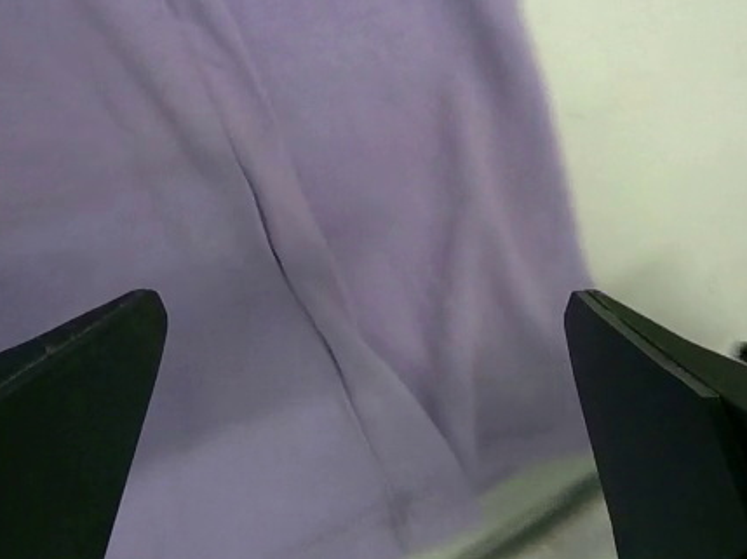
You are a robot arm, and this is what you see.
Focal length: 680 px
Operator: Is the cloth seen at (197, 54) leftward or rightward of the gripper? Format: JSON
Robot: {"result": "left"}
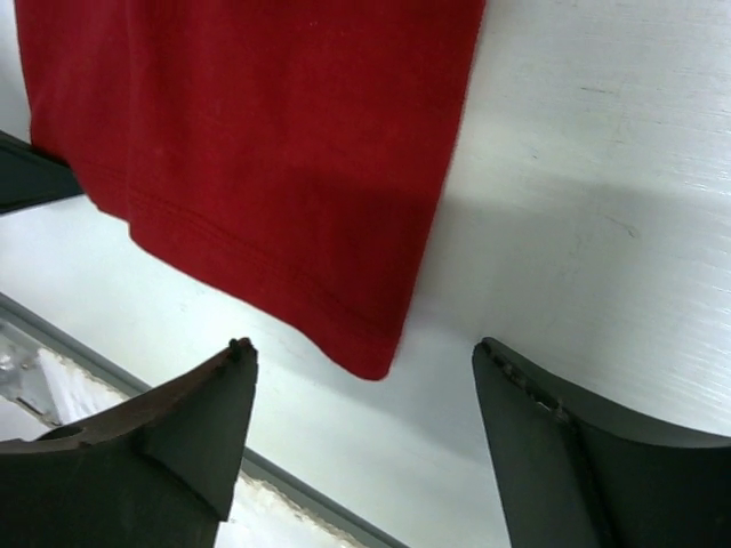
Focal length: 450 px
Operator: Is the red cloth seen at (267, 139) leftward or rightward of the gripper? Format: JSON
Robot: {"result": "left"}
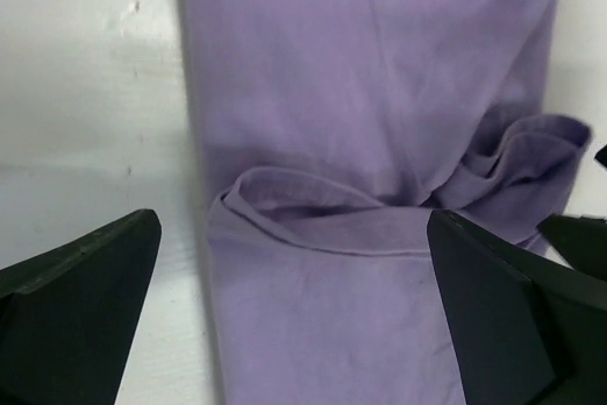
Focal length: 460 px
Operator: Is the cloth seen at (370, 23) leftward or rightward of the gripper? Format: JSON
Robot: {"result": "right"}
